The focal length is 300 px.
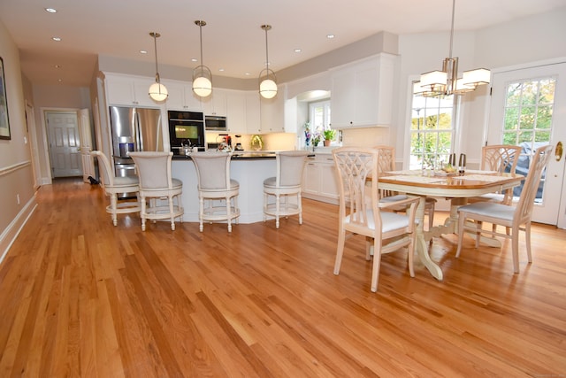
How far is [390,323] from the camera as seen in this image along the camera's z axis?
1.83 m

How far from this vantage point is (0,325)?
184 cm

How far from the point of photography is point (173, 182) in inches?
153

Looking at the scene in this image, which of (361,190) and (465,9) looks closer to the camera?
(361,190)

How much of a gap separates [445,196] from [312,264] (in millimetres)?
1261

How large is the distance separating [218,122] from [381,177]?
5164 mm

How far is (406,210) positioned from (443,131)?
8.32 ft

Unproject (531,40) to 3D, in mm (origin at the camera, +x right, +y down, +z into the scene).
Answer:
(3258, -1951, 3900)

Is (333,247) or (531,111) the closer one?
(333,247)

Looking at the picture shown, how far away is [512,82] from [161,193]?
499cm

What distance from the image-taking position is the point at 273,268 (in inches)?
105

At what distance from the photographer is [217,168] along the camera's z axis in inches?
141

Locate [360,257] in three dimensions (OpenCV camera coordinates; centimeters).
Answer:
(76, 67, 291)

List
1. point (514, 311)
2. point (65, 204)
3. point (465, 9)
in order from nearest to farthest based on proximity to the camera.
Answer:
point (514, 311)
point (465, 9)
point (65, 204)

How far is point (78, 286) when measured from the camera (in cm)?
235

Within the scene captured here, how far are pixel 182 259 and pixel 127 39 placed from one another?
3.73 m

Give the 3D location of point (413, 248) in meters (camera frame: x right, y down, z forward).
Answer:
(1.08, 0.49, 2.46)

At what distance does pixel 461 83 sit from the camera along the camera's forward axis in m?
2.88

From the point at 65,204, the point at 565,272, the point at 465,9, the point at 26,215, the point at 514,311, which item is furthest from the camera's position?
the point at 65,204

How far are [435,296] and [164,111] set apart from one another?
5.82m

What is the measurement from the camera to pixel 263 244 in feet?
10.8

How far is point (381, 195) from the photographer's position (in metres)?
3.44

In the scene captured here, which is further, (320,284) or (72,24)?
(72,24)
